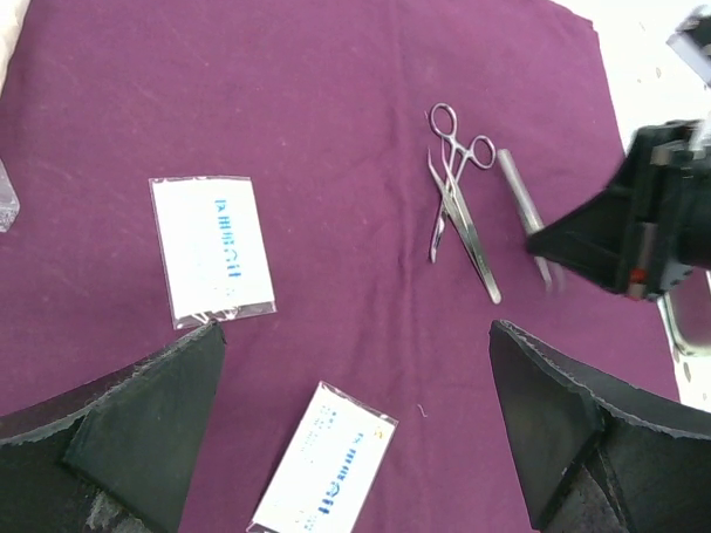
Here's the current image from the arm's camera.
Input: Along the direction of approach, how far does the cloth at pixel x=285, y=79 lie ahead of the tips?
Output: Something like 175 millimeters.
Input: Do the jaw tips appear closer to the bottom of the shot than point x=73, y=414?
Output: No.
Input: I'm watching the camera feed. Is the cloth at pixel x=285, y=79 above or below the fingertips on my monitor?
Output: In the picture, the cloth at pixel x=285, y=79 is above the fingertips.
